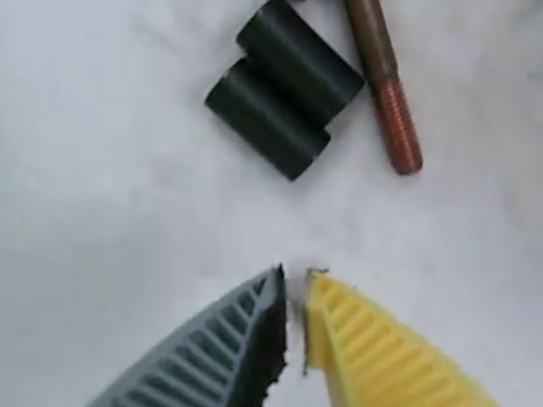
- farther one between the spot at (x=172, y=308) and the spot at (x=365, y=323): The spot at (x=172, y=308).
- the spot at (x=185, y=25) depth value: 19.3cm.
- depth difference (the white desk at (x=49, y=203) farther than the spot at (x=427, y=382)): 12.6cm.
